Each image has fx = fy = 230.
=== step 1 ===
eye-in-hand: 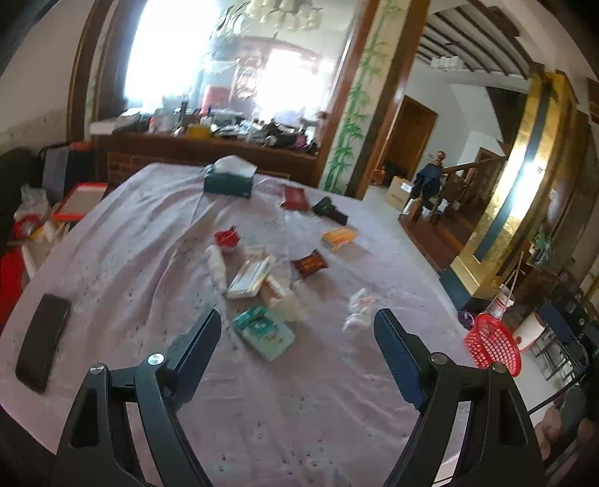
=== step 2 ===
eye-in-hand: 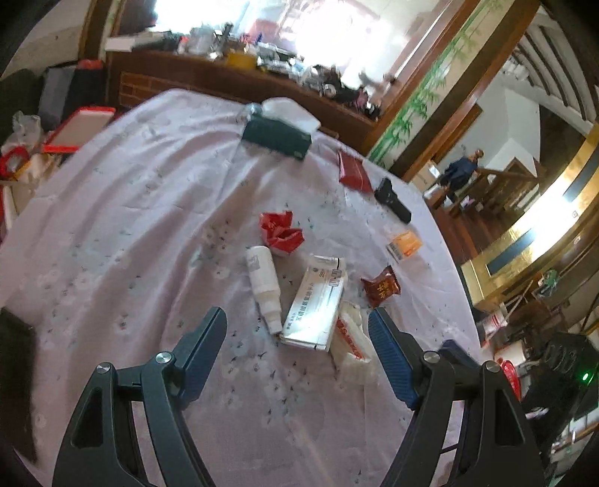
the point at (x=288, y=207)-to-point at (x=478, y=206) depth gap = 2265 mm
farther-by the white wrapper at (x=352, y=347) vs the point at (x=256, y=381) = 33 mm
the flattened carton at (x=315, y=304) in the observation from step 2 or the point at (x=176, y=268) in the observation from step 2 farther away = The flattened carton at (x=315, y=304) in the observation from step 2
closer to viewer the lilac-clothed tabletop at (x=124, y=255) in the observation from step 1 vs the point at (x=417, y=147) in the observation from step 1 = The lilac-clothed tabletop at (x=124, y=255) in the observation from step 1
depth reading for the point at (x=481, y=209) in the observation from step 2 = 2596 mm
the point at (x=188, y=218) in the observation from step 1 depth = 498 mm
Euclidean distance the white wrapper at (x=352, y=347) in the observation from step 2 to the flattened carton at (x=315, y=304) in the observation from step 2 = 65 mm
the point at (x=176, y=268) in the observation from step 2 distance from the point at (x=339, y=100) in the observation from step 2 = 783 mm
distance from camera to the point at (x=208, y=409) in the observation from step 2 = 160 mm
